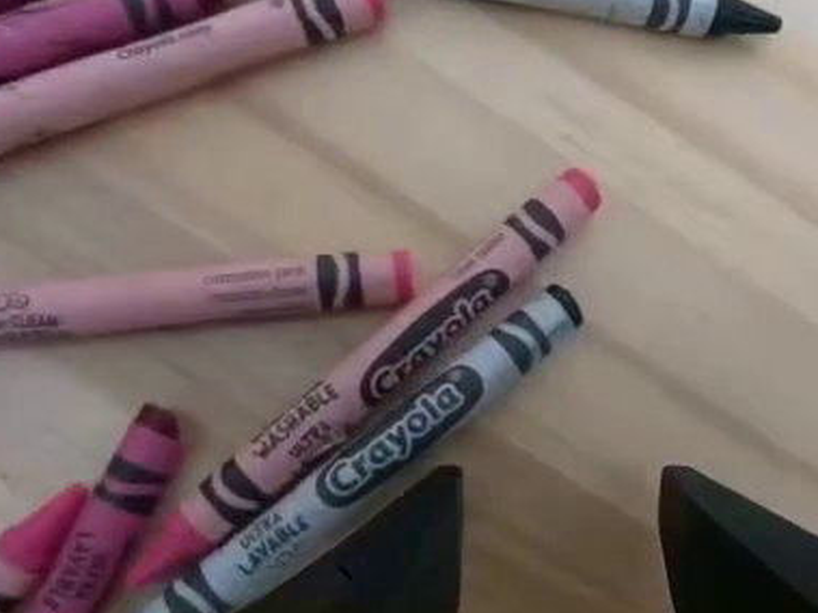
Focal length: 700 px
<question>What distance is the grey crayon at 367,458 from the camera at?
Options: 4 inches | 7 inches</question>
<answer>4 inches</answer>
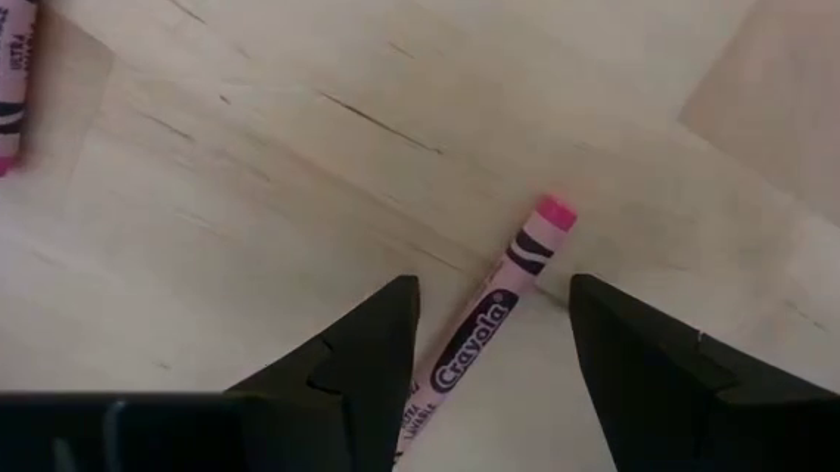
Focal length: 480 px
<question>What distance is the pink-purple crayon at 491,328 from the camera at? (in inches) Roughly is fine.</question>
<answer>4 inches</answer>
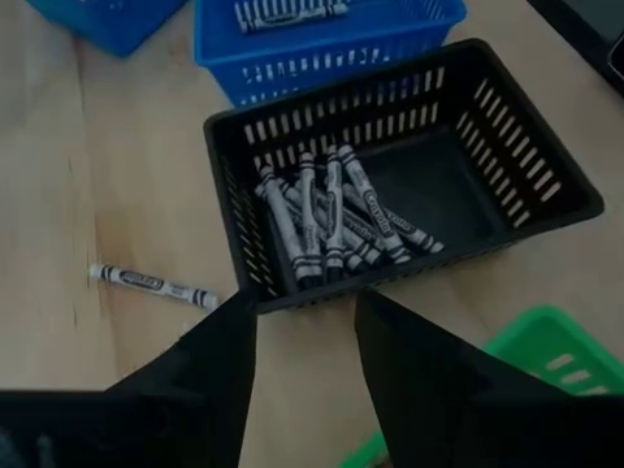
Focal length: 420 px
<question>What distance is the black tray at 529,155 from the camera at?
Options: 17 inches | 8 inches</question>
<answer>8 inches</answer>
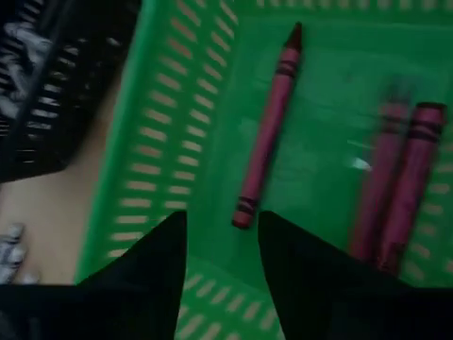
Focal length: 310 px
<question>What distance is the dark red crayon from the camera at?
Options: 3 inches | 5 inches | 1 inch</question>
<answer>5 inches</answer>
